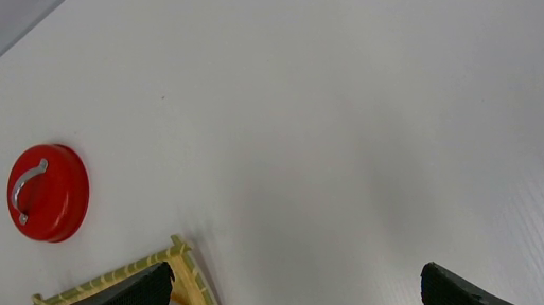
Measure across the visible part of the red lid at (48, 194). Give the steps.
Actual span ~ 10.3 cm
Endpoints: (48, 144), (48, 240)
Apparent span = 240 - 144 = 96 px
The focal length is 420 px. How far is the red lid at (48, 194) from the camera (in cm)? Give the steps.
Distance = focal length * actual span / apparent span = 420 * 10.3 / 96 = 45.1 cm
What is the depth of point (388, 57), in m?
0.32
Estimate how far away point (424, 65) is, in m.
0.31
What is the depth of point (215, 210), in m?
0.38
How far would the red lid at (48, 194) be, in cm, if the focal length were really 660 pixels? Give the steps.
Distance = focal length * actual span / apparent span = 660 * 10.3 / 96 = 70.8 cm
